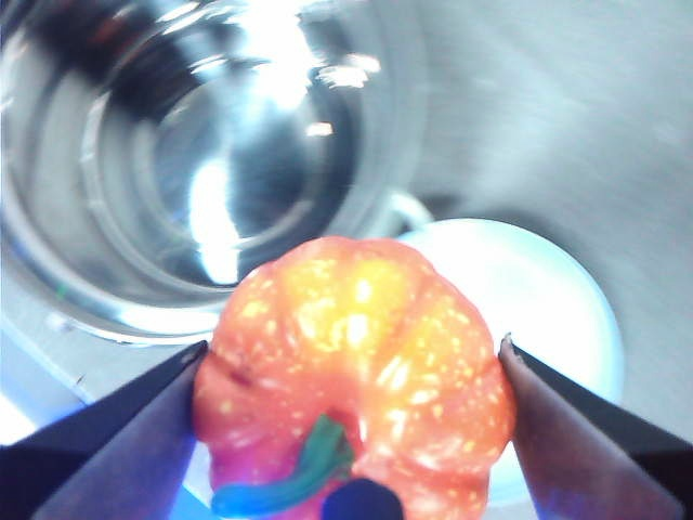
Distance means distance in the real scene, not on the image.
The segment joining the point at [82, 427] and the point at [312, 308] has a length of 4.5 centimetres.
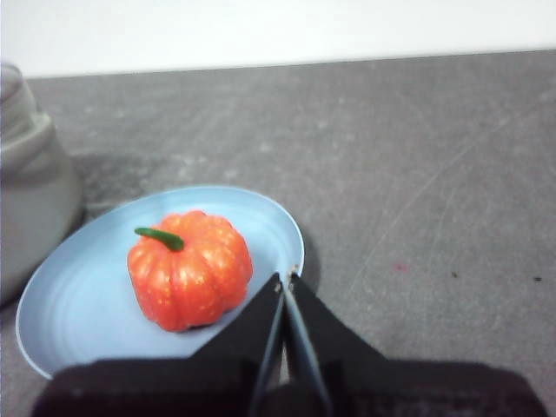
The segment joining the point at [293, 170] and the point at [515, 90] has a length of 33.0 centimetres.
